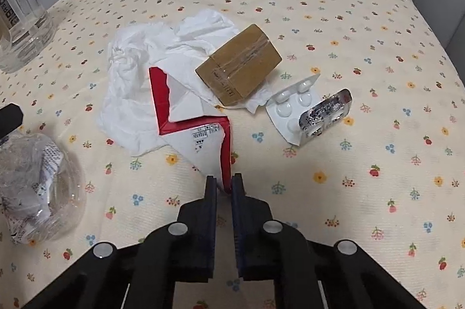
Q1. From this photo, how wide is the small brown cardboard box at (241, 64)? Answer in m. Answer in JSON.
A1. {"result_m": 0.033}

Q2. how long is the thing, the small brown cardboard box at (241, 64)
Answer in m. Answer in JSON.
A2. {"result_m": 0.050}

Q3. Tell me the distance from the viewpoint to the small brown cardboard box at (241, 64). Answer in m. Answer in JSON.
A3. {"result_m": 0.143}

